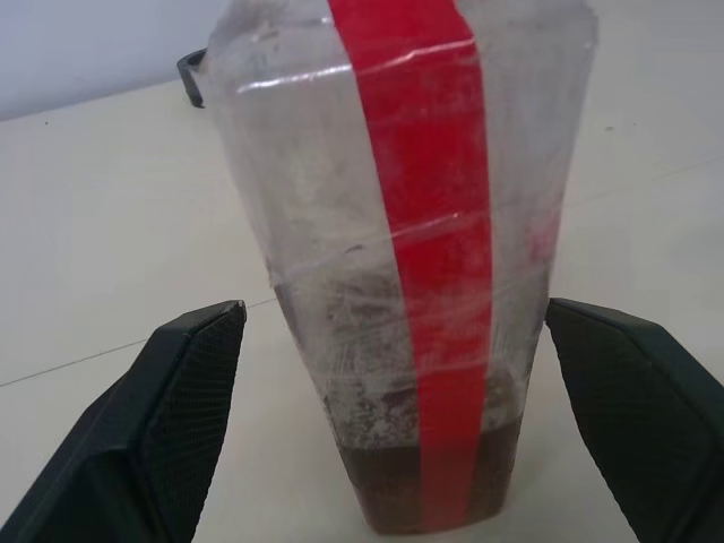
Comparing the spot at [431, 55] with the spot at [315, 317], the object at greater depth is the spot at [315, 317].
Judging by eye, the spot at [391, 382] is 82 millimetres from the camera.
Measured from the camera, the spot at [604, 449] is 77 millimetres away.
Between the spot at [173, 376] and the spot at [477, 397], the more distant from the lens is the spot at [477, 397].
The range from the camera to the spot at [389, 268] is 68 millimetres.
